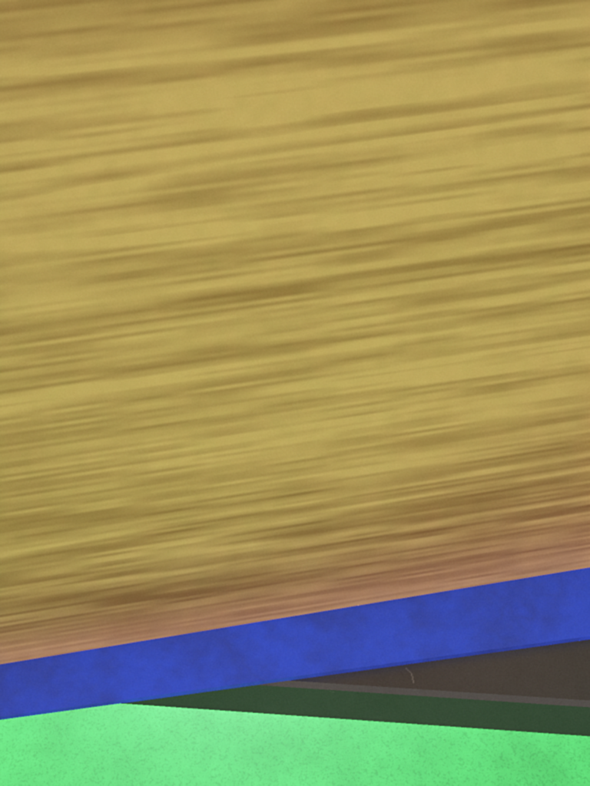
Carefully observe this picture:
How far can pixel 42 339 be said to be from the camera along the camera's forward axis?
360 mm

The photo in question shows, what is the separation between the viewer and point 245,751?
116.8cm

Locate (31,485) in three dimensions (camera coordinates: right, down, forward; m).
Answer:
(-0.101, 0.036, 0.404)

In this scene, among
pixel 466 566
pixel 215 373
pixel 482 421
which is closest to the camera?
pixel 215 373

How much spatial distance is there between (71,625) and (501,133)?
279 mm

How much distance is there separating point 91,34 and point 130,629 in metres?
0.274

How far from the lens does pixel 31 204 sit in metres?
0.325

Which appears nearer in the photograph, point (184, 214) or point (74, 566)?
point (184, 214)

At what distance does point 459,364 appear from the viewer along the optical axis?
0.398 meters

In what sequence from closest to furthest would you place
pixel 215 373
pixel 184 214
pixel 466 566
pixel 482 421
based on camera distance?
pixel 184 214 < pixel 215 373 < pixel 482 421 < pixel 466 566

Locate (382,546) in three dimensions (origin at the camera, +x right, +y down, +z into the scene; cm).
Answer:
(3.8, 6.8, 46.3)

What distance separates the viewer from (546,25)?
1.028 feet

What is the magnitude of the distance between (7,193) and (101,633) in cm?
22.6

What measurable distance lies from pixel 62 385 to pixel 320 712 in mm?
201

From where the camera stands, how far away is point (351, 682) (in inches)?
18.15

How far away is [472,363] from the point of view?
39.9 centimetres

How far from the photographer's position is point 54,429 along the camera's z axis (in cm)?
38.7

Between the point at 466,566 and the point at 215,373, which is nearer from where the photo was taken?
the point at 215,373

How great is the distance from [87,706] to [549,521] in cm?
21.9

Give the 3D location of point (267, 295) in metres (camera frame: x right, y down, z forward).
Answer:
(-0.009, -0.033, 0.363)

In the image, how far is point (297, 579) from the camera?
1.536 ft

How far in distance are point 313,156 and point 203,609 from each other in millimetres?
228
